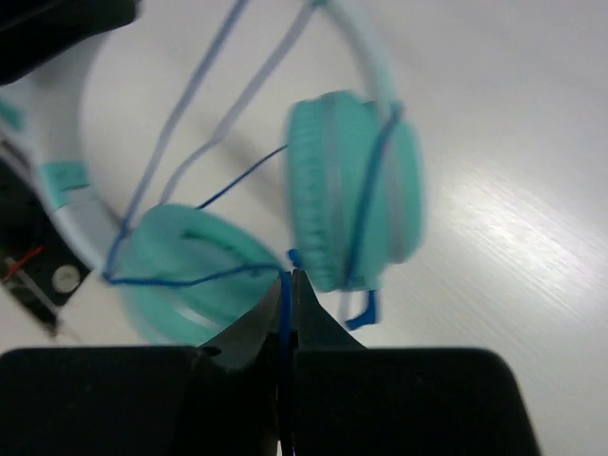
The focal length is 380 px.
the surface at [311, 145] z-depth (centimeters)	15.1
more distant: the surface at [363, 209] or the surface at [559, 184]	surface at [559, 184]
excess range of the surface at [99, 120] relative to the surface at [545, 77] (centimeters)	8.6
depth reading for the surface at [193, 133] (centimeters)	39.9
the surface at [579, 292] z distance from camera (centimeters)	31.6
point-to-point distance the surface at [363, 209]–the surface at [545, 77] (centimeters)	30.1
